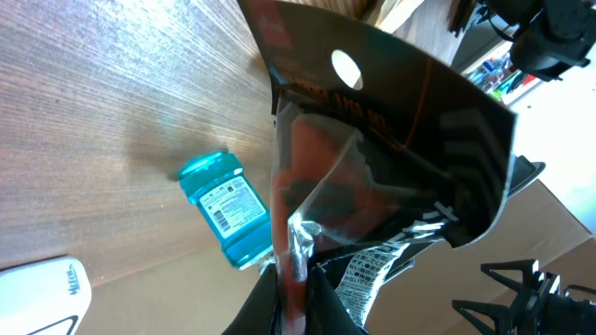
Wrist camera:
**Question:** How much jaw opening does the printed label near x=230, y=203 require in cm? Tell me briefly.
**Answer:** From the image, the width of the printed label near x=230, y=203 is estimated at 5.8 centimeters.

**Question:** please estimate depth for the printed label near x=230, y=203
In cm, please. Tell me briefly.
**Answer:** The printed label near x=230, y=203 appears at a camera distance of 35.6 centimeters.

